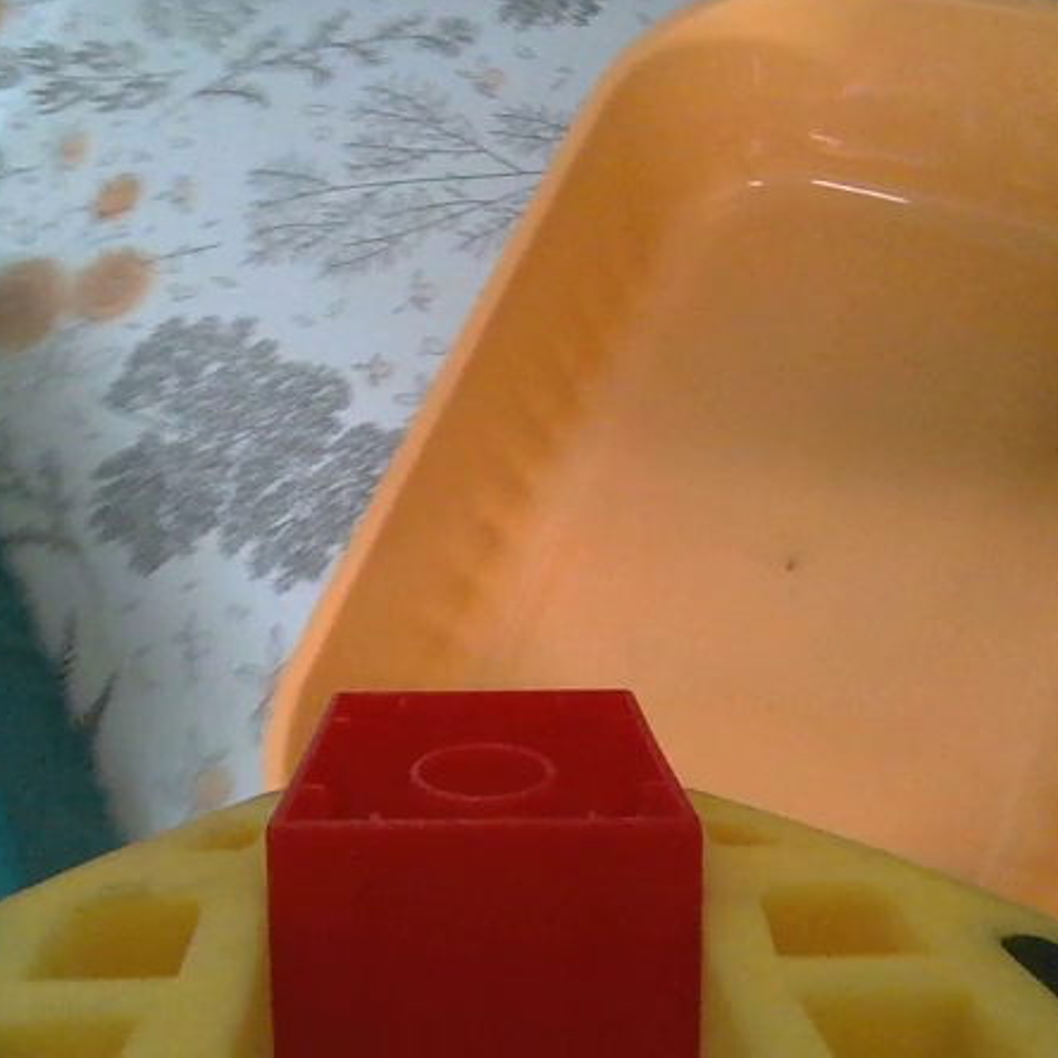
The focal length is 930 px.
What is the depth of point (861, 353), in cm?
24.8
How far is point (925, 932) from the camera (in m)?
0.062
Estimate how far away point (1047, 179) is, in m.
0.228
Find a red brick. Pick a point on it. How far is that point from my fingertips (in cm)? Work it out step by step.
Where the fingertips would meet: at (483, 839), depth ~ 9.3 cm
Red brick: at (484, 880), depth ~ 5.6 cm
Ahead = object depth - fingertip depth = 5.6 - 9.3 = -3.7 cm
Right of the fingertips ~ 0.0 cm
Down from the fingertips ~ -1.2 cm
Distance = sqrt(ahead**2 + right**2 + down**2) = sqrt((-3.7)**2 + 0.0**2 + (-1.2)**2) = 3.9 cm
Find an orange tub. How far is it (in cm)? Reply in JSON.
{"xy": [823, 534], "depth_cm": 23.6}
